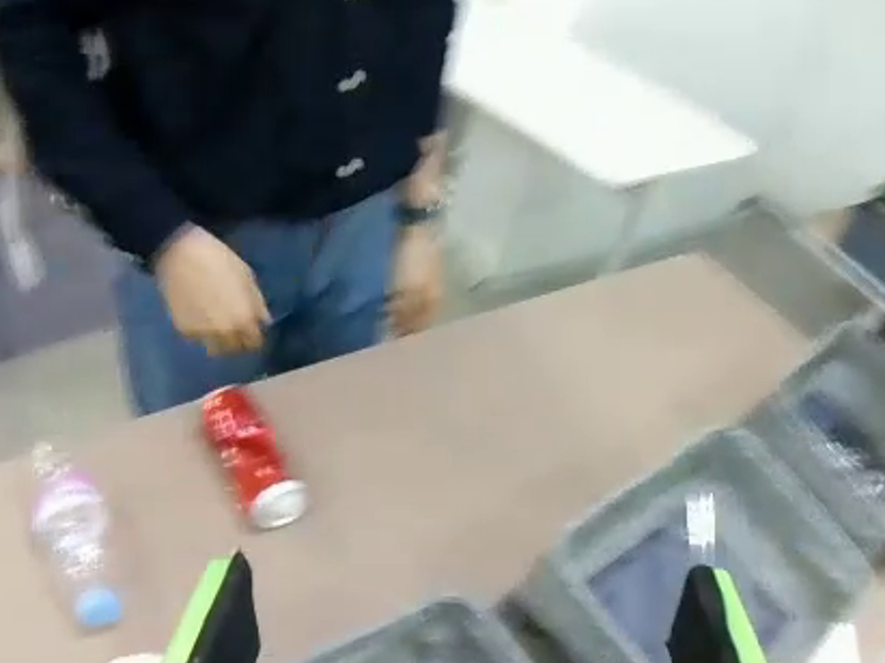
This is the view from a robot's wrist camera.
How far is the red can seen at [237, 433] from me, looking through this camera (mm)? 661 mm.
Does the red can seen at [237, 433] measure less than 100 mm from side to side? Yes.
